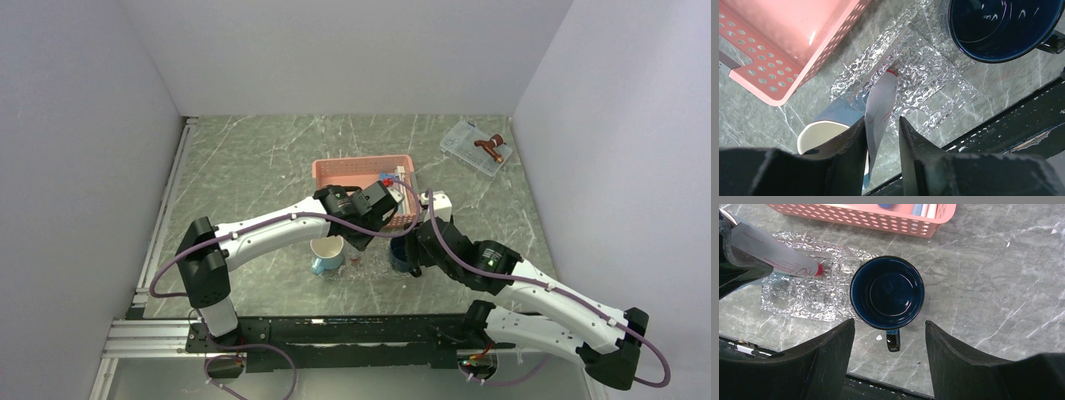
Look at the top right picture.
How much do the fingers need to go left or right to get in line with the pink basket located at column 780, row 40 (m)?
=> 0.16 m to the left
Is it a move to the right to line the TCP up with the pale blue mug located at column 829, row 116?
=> No
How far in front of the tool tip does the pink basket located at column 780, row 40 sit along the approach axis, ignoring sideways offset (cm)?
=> 15 cm
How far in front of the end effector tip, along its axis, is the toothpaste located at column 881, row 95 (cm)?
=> 2 cm
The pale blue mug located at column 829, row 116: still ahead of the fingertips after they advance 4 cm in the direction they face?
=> No
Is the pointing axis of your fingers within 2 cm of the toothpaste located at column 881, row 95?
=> Yes
